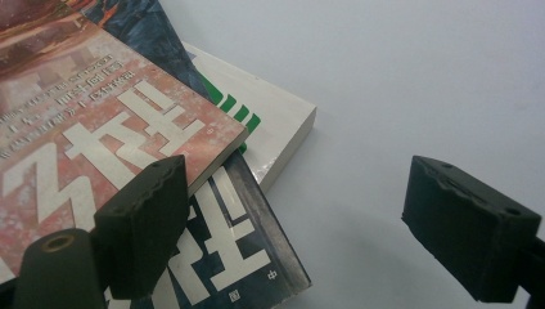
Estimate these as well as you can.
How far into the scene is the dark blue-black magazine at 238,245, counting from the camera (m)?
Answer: approximately 0.094 m
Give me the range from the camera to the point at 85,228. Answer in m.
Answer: approximately 0.083 m
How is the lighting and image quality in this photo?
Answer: The lighting is dim and even, and the image looks somewhat soft and grainy.
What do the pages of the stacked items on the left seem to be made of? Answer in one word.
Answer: Paper
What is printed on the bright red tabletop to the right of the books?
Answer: The surface is plain pale grey-white, not red.
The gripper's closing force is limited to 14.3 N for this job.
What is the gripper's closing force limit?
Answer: 14.3 N
